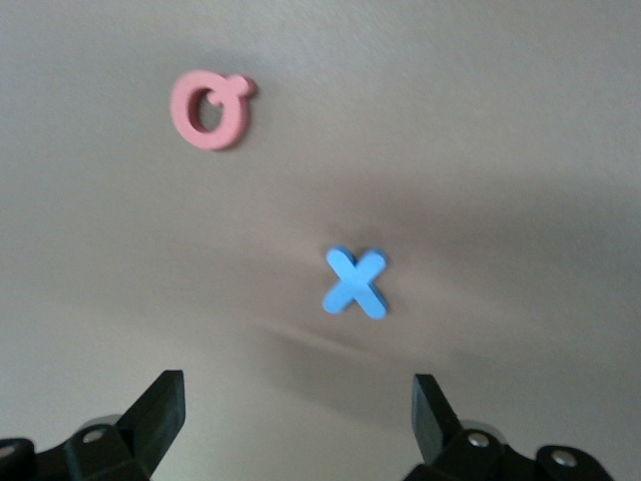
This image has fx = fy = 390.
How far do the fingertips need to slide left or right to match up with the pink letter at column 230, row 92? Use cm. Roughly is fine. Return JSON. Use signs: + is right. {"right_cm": -3}
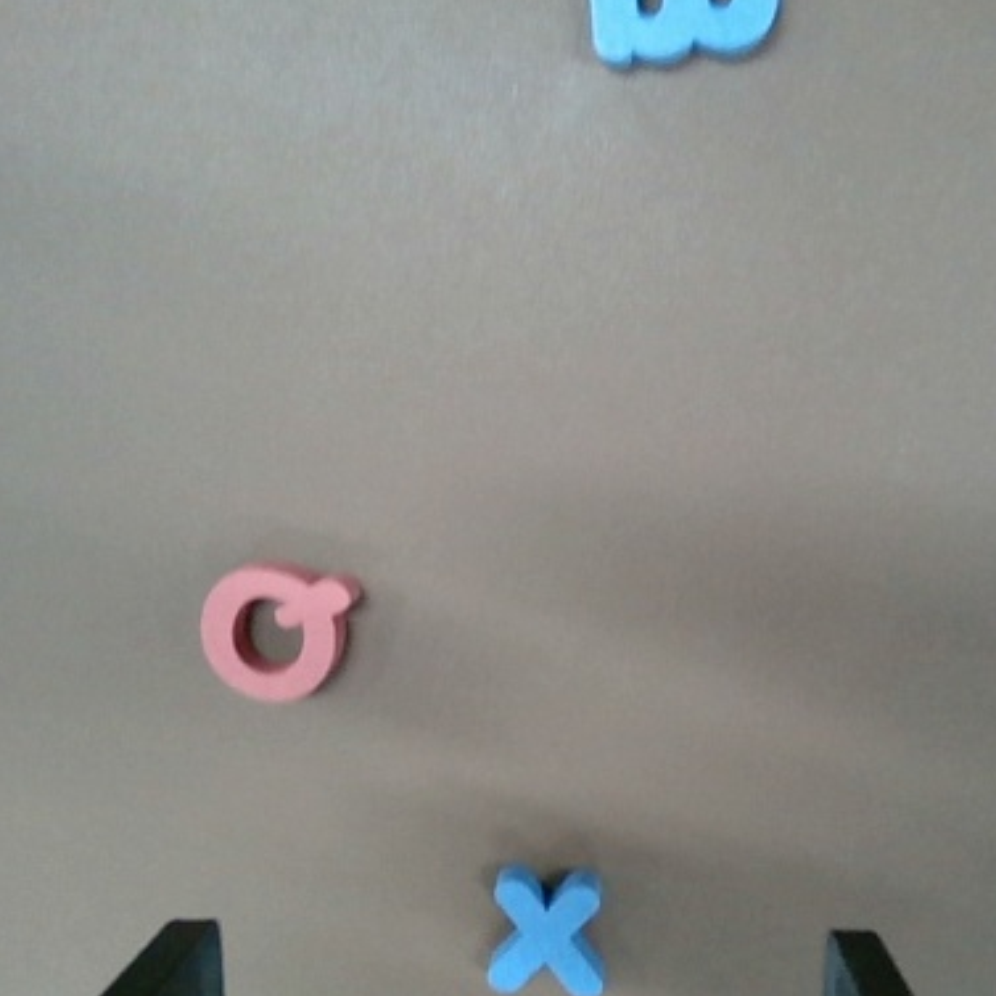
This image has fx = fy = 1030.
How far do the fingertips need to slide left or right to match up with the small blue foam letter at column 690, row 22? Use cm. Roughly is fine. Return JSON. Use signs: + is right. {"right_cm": 3}
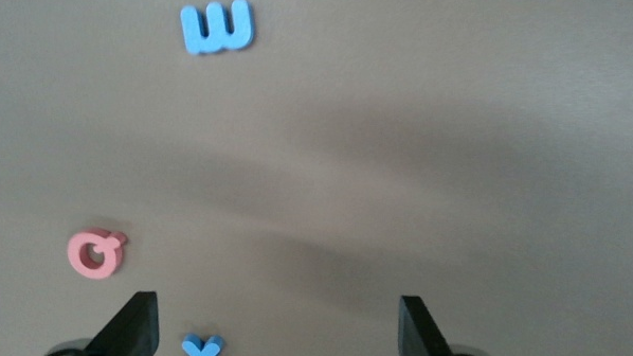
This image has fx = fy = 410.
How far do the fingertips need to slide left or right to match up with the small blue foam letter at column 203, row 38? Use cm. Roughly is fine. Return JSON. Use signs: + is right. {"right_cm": -4}
